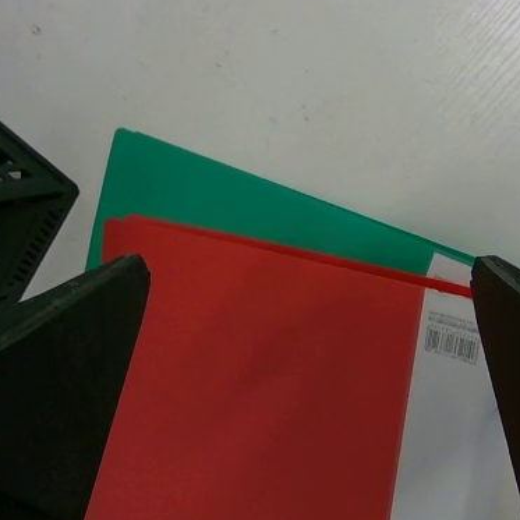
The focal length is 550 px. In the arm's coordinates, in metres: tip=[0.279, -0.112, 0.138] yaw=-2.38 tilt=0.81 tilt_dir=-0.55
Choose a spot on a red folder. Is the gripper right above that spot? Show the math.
Red folder: pixel (258, 427)
Where the gripper would land: (390, 211)
Gap right in the image ≈ -0.071 m
Gap up in the image ≈ -0.120 m
Image right, in the arm's axes = (cos(yaw), sin(yaw)) = (cos(-2.38), sin(-2.38)) = (-0.724, -0.690)
Image up, in the arm's axes = (-sin(yaw), cos(yaw)) = (0.690, -0.724)
Move = gap right · image right + gap up · image up = -0.071 · (-0.724, -0.690) + (-0.120) · (0.690, -0.724) = (-0.031, 0.136) m
Goal = tip + move = (0.279, -0.112) + (-0.031, 0.136) = (0.248, 0.024) m
Distance to move = √((-0.031)² + 0.136²) = 0.139 m
Lined up (within 0.02 m)? 0.139 ≥ 0.02, so no
